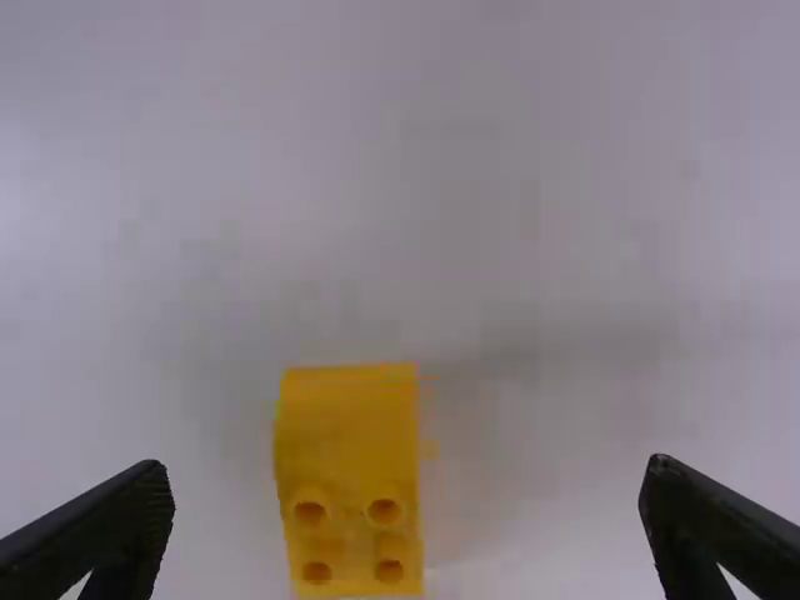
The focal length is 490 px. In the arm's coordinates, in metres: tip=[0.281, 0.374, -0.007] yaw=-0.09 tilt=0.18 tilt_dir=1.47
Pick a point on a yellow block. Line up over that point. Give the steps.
Yellow block: pixel (351, 481)
Going straight down, the gripper lands at: (405, 469)
Gap right in the image ≈ -0.011 m
Gap up in the image ≈ -0.003 m
Image right, in the arm's axes = (cos(yaw), sin(yaw)) = (cos(-0.09), sin(-0.09)) = (0.996, -0.090)
Image up, in the arm's axes = (-sin(yaw), cos(yaw)) = (0.090, 0.996)
Move = gap right × image right + gap up × image up = -0.011 × (0.996, -0.090) + (-0.003) × (0.090, 0.996) = (-0.011, -0.002) m
Target = tip + move = (0.281, 0.374) + (-0.011, -0.002) = (0.270, 0.372) m
Distance to move = √((-0.011)² + (-0.002)²) = 0.011 m
Lined up before moving (within 0.02 m)? 0.011 < 0.02, so yes
